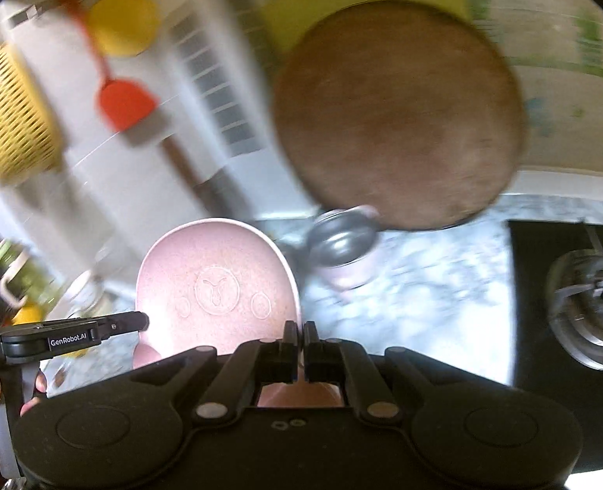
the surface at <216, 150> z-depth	52 centimeters
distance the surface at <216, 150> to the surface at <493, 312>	53 centimeters
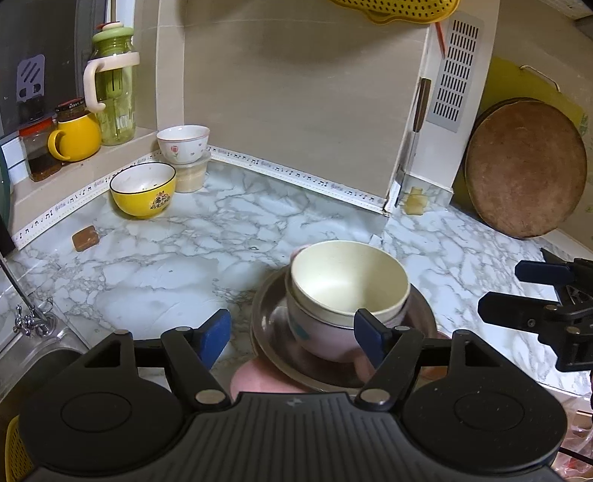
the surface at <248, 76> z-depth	46 centimeters
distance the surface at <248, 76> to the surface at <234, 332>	45 centimeters
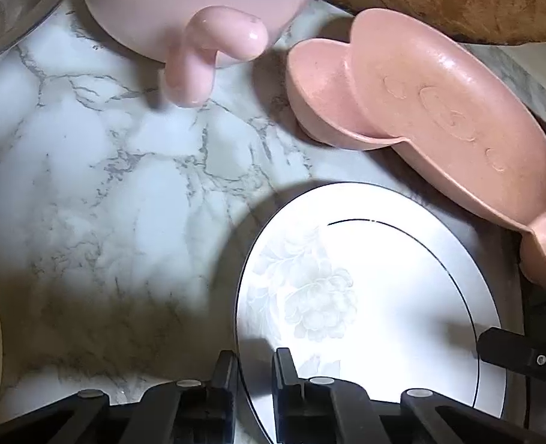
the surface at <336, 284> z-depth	20 centimeters
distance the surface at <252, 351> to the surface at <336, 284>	5 centimeters
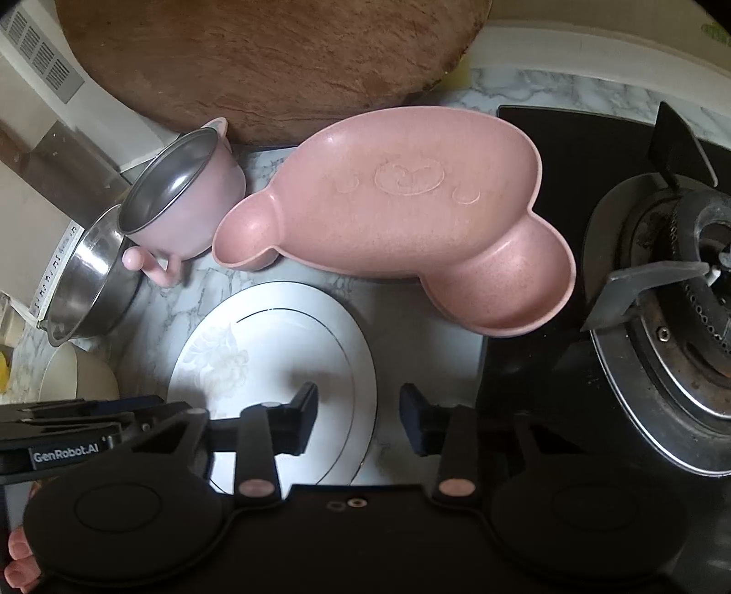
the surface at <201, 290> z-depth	27 centimeters
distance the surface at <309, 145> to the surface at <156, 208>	17 centimeters
